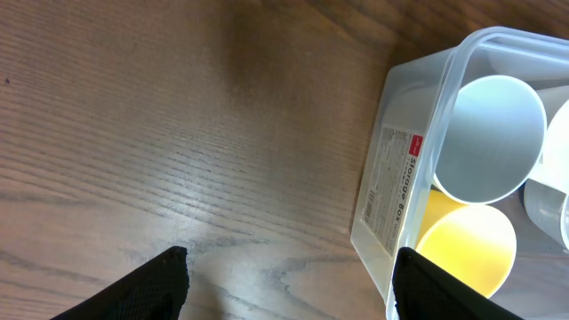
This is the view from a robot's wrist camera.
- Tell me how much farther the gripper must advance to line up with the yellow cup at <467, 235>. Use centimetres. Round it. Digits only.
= 9
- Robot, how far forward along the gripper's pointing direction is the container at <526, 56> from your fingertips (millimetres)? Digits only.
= 98
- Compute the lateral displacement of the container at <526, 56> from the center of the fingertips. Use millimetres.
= right 134
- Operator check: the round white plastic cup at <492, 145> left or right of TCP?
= right
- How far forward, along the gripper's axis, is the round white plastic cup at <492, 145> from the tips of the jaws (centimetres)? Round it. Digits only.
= 11
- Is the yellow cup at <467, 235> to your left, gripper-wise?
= no
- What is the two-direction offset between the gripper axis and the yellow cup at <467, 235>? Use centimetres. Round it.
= right 13 / down 6
